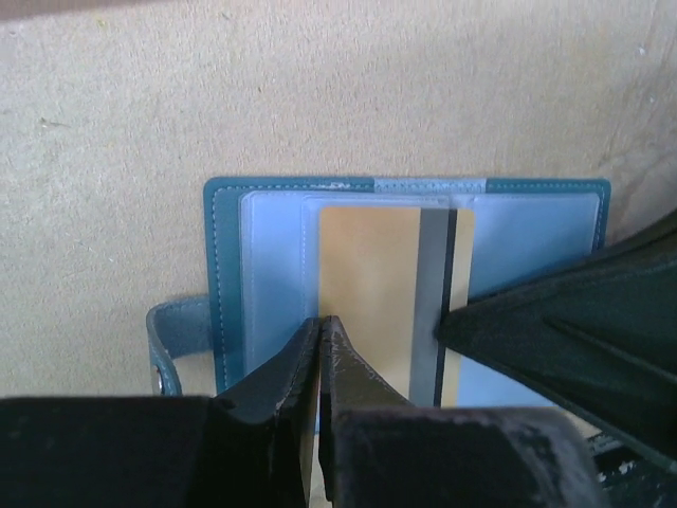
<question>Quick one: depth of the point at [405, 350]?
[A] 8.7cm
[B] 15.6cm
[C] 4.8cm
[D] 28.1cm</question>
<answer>[B] 15.6cm</answer>
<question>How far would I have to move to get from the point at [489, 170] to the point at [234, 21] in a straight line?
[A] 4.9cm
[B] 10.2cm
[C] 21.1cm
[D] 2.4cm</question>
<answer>[B] 10.2cm</answer>
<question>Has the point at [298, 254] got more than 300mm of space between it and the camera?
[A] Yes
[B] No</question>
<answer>[B] No</answer>
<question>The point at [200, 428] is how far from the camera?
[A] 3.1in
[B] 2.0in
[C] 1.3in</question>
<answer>[C] 1.3in</answer>
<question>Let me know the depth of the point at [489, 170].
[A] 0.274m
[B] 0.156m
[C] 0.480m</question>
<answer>[B] 0.156m</answer>
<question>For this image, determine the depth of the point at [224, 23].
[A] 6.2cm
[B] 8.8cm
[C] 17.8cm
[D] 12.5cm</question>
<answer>[D] 12.5cm</answer>
